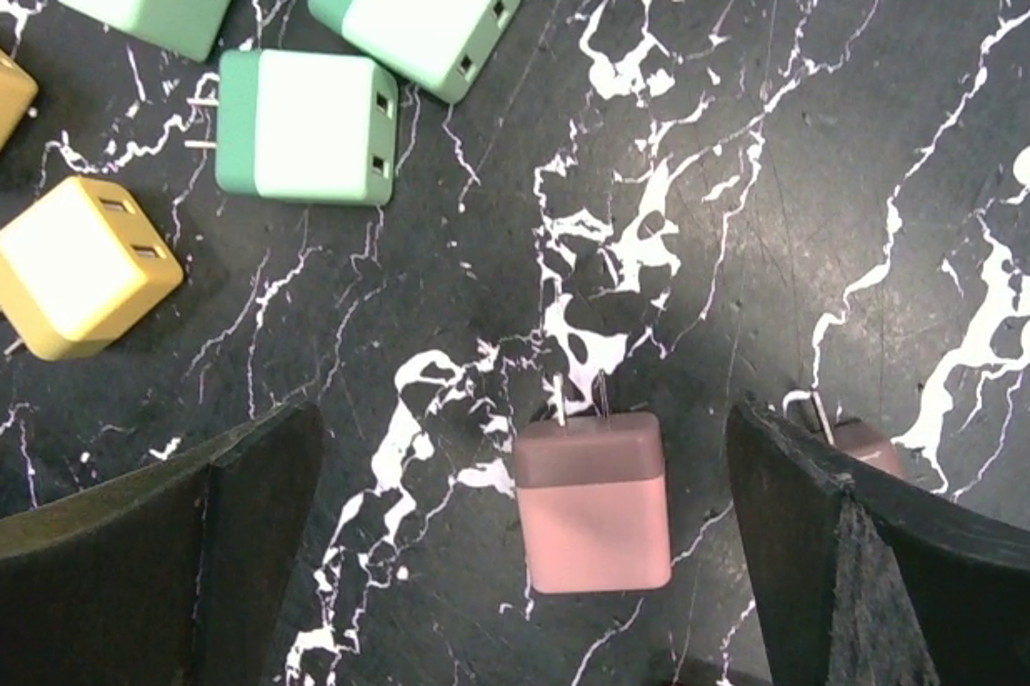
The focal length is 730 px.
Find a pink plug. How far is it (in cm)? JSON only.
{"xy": [594, 498], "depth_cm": 19.7}
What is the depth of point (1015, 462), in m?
0.207
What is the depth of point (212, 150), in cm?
23.4
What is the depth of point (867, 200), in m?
0.207
